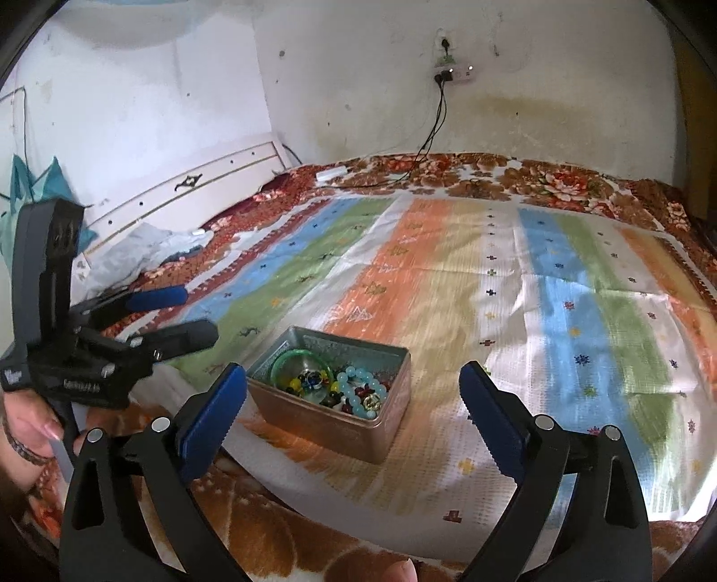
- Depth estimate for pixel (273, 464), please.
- 18.8 cm
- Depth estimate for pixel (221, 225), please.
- 87.7 cm
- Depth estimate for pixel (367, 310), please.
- 41.8 cm
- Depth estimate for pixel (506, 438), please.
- 6.7 cm
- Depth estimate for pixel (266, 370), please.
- 26.9 cm
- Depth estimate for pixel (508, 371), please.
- 26.9 cm
